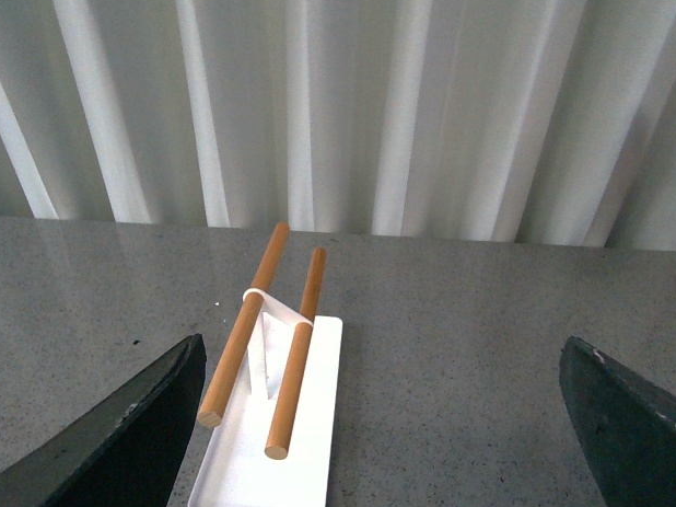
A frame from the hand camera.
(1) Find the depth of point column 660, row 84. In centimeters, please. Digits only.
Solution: 59.1
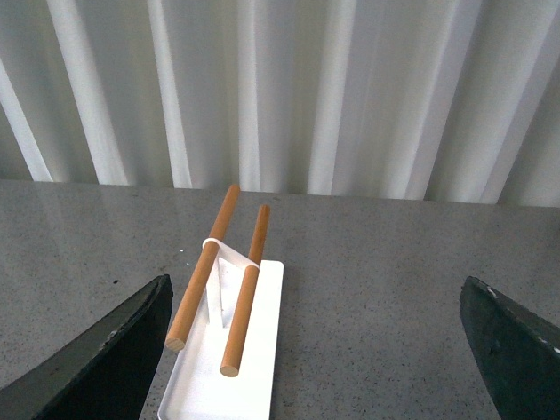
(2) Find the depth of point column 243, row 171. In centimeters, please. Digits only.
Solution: 72.2
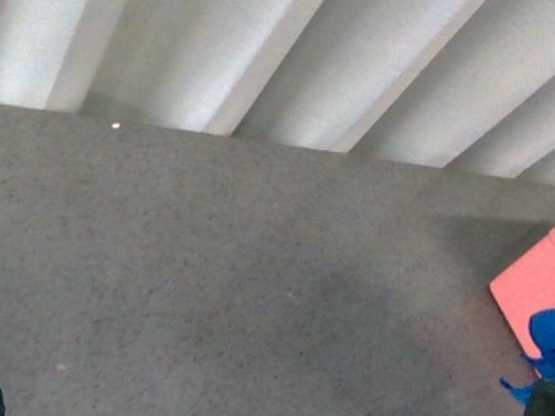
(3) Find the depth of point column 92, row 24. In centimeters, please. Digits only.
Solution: 46.8
